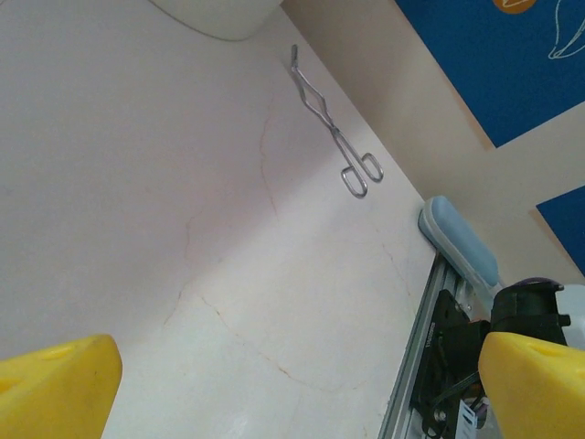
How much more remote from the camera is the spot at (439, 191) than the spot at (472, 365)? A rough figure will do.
28 centimeters.
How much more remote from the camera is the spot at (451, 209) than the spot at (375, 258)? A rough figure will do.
12 centimeters.
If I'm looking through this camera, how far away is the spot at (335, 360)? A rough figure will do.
34 centimeters.
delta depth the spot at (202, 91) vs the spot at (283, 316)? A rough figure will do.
5 centimeters.
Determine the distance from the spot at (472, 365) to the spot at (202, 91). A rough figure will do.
42 centimeters.
